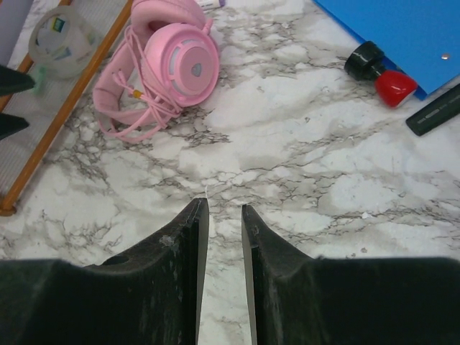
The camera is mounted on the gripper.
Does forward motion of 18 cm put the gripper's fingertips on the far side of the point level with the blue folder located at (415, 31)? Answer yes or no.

no

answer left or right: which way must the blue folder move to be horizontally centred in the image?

left

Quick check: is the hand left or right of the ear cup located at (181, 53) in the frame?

right

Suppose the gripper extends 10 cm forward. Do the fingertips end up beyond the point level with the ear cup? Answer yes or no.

no

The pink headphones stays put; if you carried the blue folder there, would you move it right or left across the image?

left

